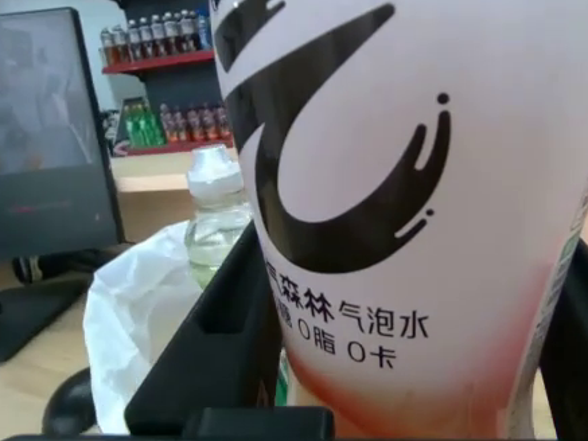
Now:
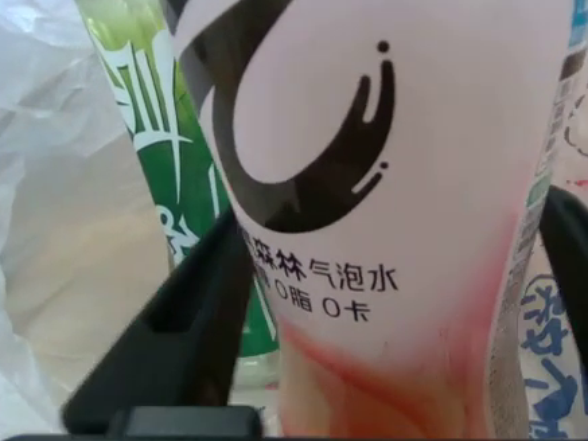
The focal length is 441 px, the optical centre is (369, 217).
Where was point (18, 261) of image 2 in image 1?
hidden
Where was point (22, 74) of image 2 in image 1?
[173, 284]
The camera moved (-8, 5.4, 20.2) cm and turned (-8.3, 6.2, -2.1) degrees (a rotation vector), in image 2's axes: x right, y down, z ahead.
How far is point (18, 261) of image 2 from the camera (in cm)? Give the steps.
Same point in image 1: hidden, so can't triangulate
Depth ≈ 15.7 cm
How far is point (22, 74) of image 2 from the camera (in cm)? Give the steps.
Same point in image 1: (173, 284)
Lens distortion: small
Corrected for the turn = (173, 284) rotated by (8.3, -6.2, 2.1) degrees = (114, 213)
Disparity in y = 213 − 74 = 139 px
Pixels from centre = 213 − 217 = -4 px
Depth = (focal length × move down − pixels from centre × move ahead) ÷ disparity = (441 × 5.4 − (-4) × 20.2) ÷ 139 = (2381.4 − (-80.8)) ÷ 139 = 2462.2 ÷ 139 = 17.7 cm
